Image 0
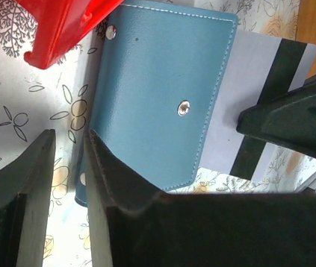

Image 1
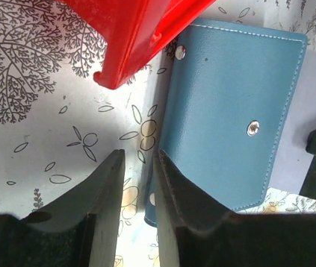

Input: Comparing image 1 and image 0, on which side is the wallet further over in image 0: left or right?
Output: Left
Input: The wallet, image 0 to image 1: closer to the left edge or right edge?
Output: Right edge
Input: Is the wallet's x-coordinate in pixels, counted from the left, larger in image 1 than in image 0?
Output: Yes
